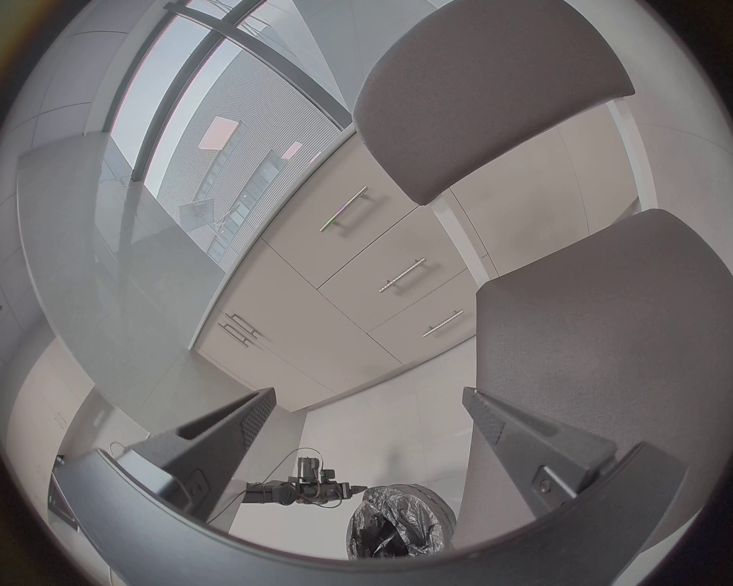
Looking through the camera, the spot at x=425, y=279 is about 54.0 cm away.
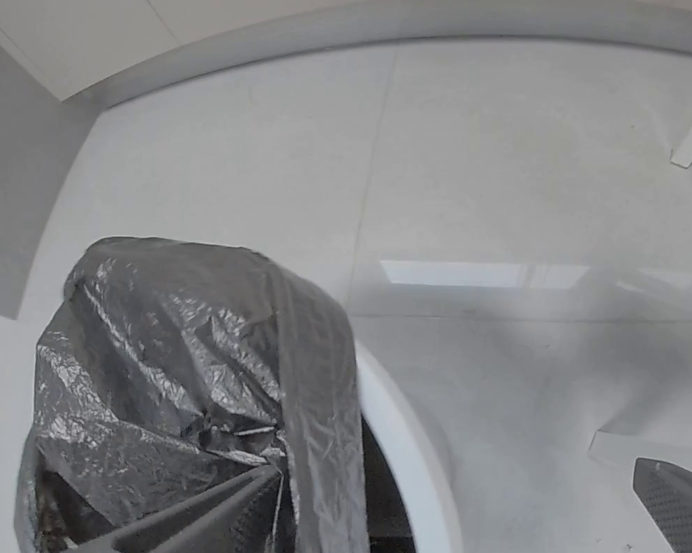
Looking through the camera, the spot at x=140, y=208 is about 61.4 cm away.
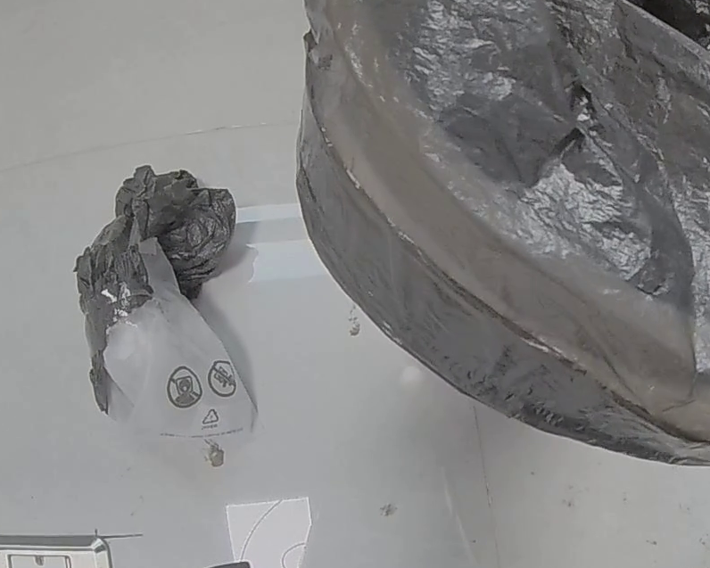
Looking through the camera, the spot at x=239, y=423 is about 30.5 cm away.
